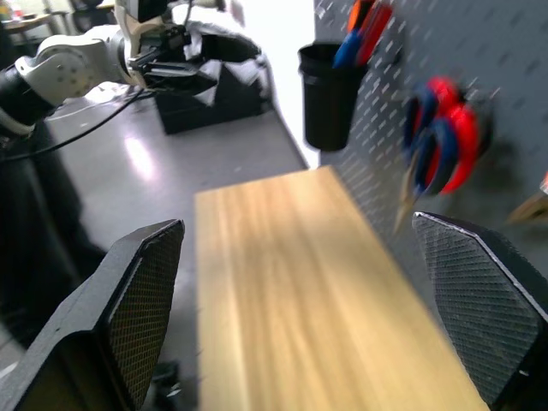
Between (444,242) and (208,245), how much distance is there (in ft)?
1.661

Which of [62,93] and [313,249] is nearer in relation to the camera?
[62,93]

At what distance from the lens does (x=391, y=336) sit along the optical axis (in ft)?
1.285

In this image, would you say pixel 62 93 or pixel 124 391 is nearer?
pixel 124 391

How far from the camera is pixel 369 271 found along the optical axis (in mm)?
472

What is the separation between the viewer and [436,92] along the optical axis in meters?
0.258

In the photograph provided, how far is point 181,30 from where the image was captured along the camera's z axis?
0.347 meters

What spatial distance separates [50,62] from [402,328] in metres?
0.492

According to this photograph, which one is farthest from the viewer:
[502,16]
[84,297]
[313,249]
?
[313,249]

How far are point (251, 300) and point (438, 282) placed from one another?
396mm

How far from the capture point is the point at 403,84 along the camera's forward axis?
1.150 feet

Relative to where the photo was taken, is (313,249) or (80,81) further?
(313,249)

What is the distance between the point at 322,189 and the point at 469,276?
57.4 centimetres

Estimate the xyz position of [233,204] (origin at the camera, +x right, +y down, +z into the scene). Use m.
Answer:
(-0.068, -0.001, 0.651)

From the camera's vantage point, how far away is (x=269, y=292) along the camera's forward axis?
1.542 ft

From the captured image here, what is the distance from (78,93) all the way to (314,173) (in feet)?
1.460

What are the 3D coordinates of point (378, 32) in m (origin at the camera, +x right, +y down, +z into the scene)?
(0.107, -0.168, 0.327)

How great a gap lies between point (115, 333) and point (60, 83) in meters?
0.400

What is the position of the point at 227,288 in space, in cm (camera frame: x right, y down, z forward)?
(-6.0, 12.1, 48.9)

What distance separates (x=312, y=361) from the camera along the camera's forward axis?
38.2cm

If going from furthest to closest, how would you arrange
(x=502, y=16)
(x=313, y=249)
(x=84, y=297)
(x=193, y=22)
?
(x=313, y=249), (x=193, y=22), (x=502, y=16), (x=84, y=297)

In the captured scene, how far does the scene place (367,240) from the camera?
518mm

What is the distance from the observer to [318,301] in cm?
44.5
